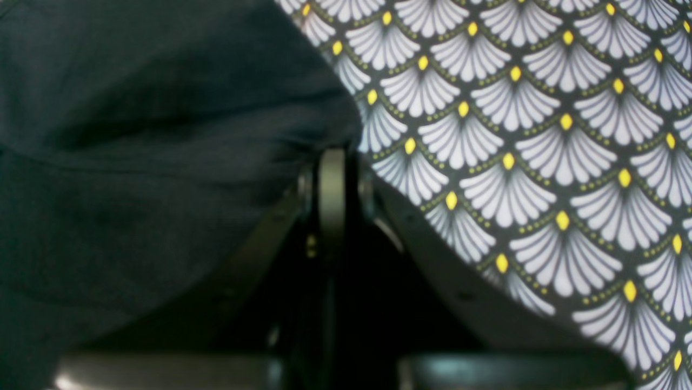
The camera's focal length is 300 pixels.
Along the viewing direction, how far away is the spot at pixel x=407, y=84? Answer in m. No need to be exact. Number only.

0.13

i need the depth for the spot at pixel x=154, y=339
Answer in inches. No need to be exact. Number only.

2

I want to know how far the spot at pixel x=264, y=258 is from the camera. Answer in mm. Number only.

70

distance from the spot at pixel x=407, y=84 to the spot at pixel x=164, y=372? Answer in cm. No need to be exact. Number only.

12

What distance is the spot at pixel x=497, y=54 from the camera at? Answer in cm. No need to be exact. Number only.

13

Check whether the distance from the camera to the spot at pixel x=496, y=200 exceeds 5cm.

Yes.

